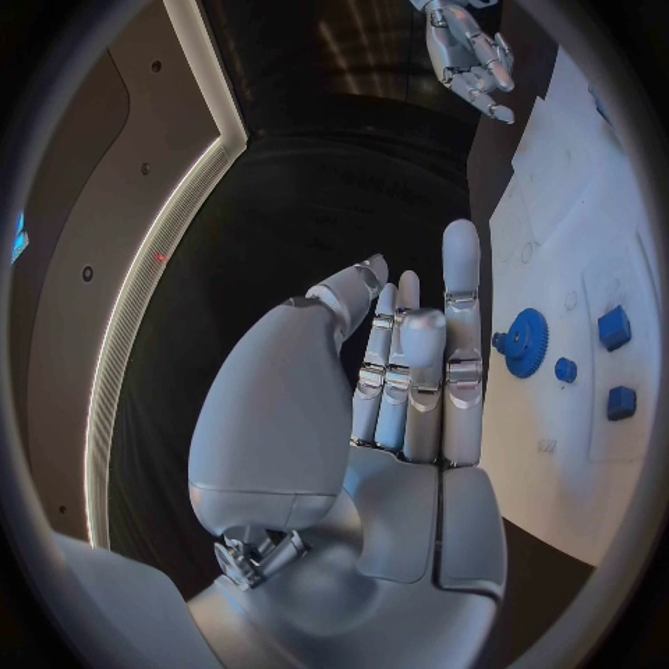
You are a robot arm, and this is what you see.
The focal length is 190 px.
Q1. Depth reading at the surface at (333, 240), in centimeters? A rough figure will do.
A1. ~74 cm

Q2. Give the depth of the surface at (392, 191) relative to the camera. Answer in centimeters. A rough figure will do.
A2. ~76 cm

Q3. What distance separates the surface at (187, 186) from the camera, in centimeters? A rough figure will do.
A3. ~115 cm

Q4. what is distance between the surface at (392, 191) and the surface at (265, 250)
Answer in centimeters. A rough figure will do.
A4. ~63 cm

Q5. When you look at this picture and think about how far things are from the camera, which would you say is nearer, the surface at (428, 230) or the surface at (505, 332)?
A5. The surface at (505, 332)

Q6. What's the depth to the surface at (265, 250), in centimeters? A rough figure will do.
A6. ~82 cm

Q7. How much distance separates the camera from the surface at (363, 232), in centimeters? A rough figure will do.
A7. ~72 cm

Q8. Estimate, in the real 3D scene, the distance from the surface at (187, 186) to the surface at (505, 332). Answer in centimeters. A rough figure will do.
A8. ~209 cm

